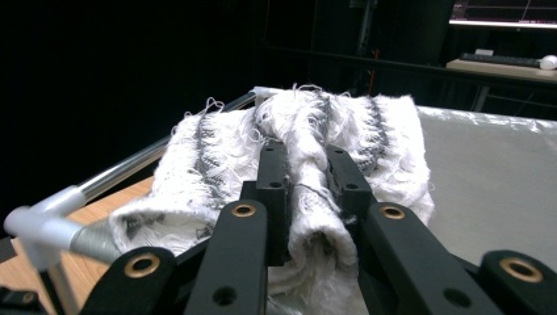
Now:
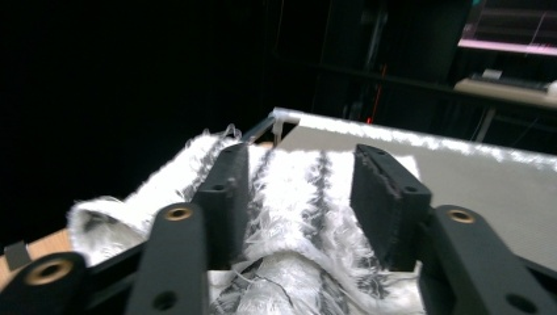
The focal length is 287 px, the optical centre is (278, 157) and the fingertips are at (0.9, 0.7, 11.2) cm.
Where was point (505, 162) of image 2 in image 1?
[481, 124]
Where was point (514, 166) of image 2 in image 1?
[489, 127]
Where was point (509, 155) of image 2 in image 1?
[486, 118]
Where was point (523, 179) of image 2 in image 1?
[495, 138]
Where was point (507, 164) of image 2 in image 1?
[483, 126]
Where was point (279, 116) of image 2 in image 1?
[259, 92]
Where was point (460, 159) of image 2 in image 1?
[436, 123]
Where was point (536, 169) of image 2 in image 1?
[512, 130]
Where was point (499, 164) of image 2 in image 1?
[475, 126]
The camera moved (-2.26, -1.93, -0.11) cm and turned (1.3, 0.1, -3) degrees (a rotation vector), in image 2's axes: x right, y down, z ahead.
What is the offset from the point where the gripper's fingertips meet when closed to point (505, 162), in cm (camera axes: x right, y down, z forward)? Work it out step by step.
Same point in image 1: (481, 124)
Lens distortion: small
Corrected for the turn = (481, 124) rotated by (-1.3, -0.1, 3) degrees = (481, 141)
Shift in x = 481 - 505 = -24 px
Pixels from centre = 481 - 278 = 203 px
Depth = (focal length × move right - pixels from centre × move ahead) / shift = (287 × (-2.26) - 203 × (-0.11)) / (-24) = (-648.62 - (-22.33)) / (-24) = -626.29 / (-24) = 26.1 cm
Right of the camera ≈ 20.9 cm
Down from the camera ≈ 0.4 cm
From the fingertips = (right, down, depth) - fingertips = (20.9, 0.4, 26.1) - (0.9, 0.7, 11.2) = (20.0, -0.3, 14.9) cm
Is that point where the fingertips would close? no
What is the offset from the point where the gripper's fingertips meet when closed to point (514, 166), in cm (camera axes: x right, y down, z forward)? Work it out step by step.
Same point in image 1: (489, 127)
Lens distortion: small
Corrected for the turn = (489, 127) rotated by (-1.3, -0.1, 3) degrees = (489, 145)
Shift in x = 489 - 514 = -25 px
Pixels from centre = 489 - 278 = 211 px
Depth = (focal length × move right - pixels from centre × move ahead) / shift = (287 × (-2.26) - 211 × (-0.11)) / (-25) = (-648.62 - (-23.21)) / (-25) = -625.41 / (-25) = 25.0 cm
Right of the camera ≈ 20.9 cm
Down from the camera ≈ 0.8 cm
From the fingertips = (right, down, depth) - fingertips = (20.9, 0.8, 25.0) - (0.9, 0.7, 11.2) = (20.0, 0.1, 13.8) cm
Is that point where the fingertips would close? no
